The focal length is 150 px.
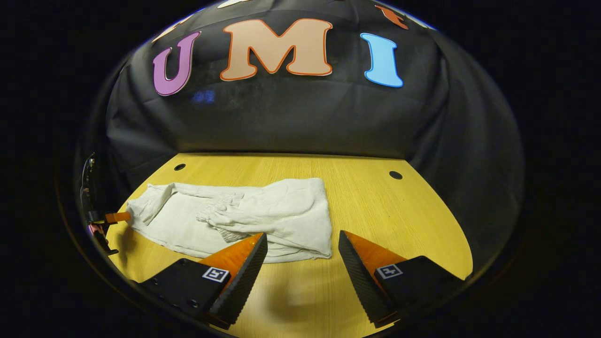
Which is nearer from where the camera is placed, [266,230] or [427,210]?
[266,230]

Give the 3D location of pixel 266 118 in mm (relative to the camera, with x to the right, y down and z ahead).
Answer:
(-114, -206, 468)

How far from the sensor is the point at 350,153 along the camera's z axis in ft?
1.86

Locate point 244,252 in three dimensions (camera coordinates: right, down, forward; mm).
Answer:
(-46, 74, 102)

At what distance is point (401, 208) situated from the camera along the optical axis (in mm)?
348

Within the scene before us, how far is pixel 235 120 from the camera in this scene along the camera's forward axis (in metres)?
0.47

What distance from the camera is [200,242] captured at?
0.750ft

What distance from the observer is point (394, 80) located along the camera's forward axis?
1.217 feet

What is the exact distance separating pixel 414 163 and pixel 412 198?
0.33 metres

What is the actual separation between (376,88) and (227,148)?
616mm

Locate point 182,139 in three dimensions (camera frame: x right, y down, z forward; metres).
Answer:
(-0.523, -0.170, 0.504)

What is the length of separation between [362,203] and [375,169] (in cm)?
22.4

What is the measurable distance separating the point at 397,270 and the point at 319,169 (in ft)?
1.50

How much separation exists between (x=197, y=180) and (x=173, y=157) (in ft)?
1.06

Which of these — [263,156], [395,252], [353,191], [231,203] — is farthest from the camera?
[263,156]

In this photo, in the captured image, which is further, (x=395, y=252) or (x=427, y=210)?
(x=427, y=210)

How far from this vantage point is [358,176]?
0.48 m

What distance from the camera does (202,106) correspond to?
41.8 centimetres

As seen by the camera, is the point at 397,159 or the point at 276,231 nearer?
the point at 276,231

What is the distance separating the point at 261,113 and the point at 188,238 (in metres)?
0.46

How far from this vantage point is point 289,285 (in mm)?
185

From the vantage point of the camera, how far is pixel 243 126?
1.587 ft

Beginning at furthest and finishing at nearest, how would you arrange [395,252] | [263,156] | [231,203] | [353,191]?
[263,156] → [353,191] → [231,203] → [395,252]
